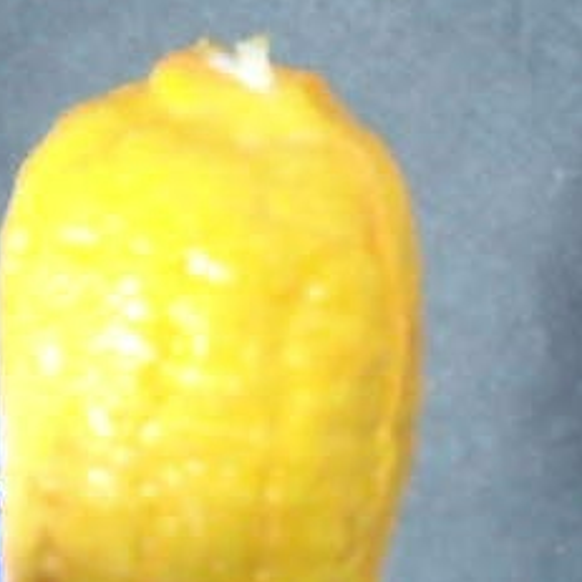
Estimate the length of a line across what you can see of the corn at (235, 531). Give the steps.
Real size ≈ 3.6 cm
Edge pixels: (1, 528), (389, 533)
Apparent size = √((389 − 1)² + (533 − 528)²) = 388 px
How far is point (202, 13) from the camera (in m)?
0.328
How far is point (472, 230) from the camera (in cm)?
32.2
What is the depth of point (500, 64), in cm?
31.9
